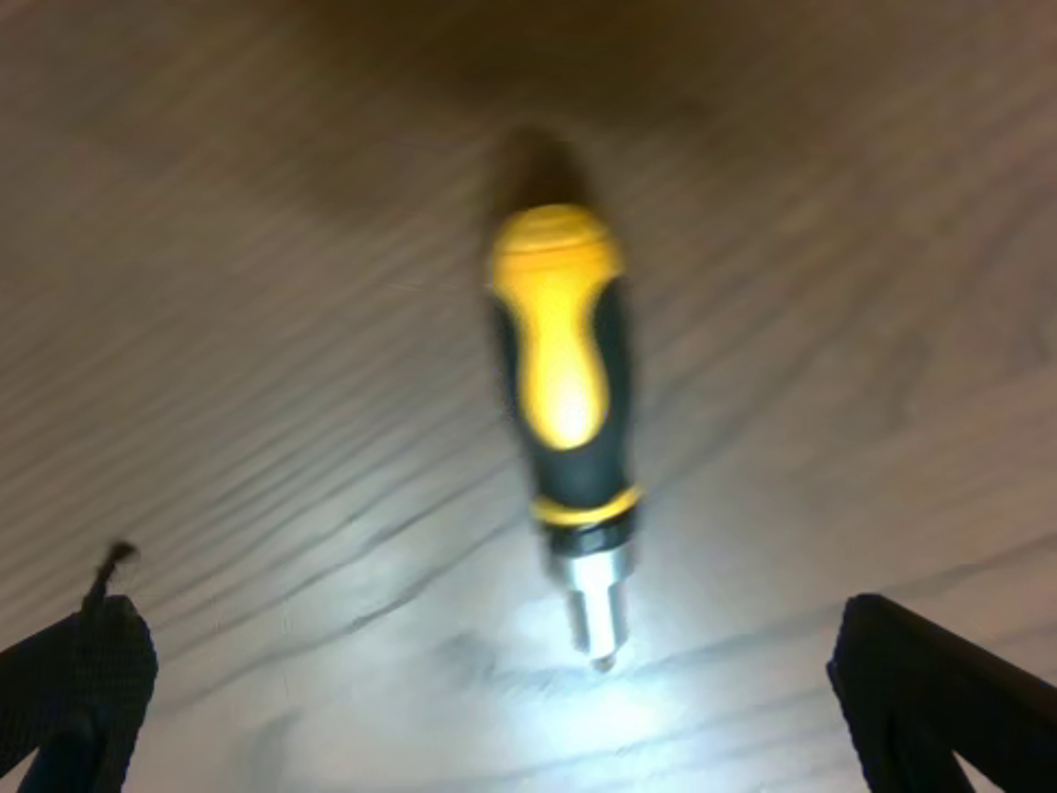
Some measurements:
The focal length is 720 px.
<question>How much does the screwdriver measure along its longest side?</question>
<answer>129 mm.</answer>
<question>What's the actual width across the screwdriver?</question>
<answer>27 mm.</answer>
